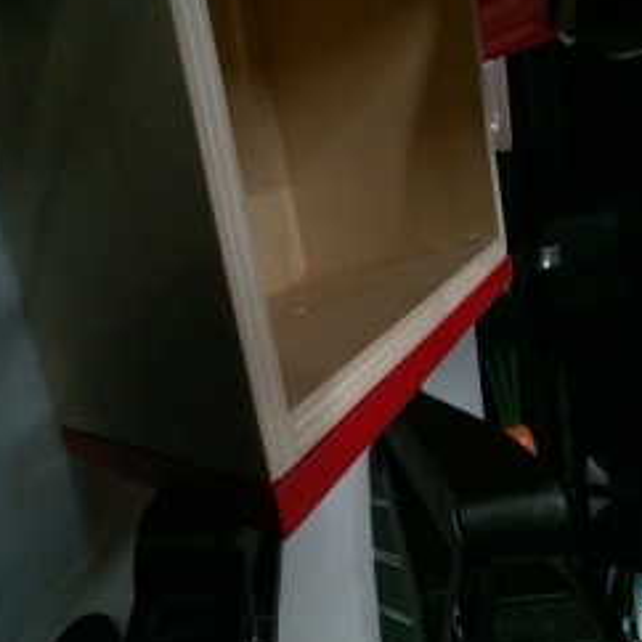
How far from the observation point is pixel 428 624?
9.9 cm

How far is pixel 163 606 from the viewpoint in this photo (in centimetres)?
6.9

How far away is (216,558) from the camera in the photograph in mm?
69

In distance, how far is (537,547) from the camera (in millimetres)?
71

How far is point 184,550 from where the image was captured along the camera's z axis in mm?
69

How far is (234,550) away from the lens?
0.070m
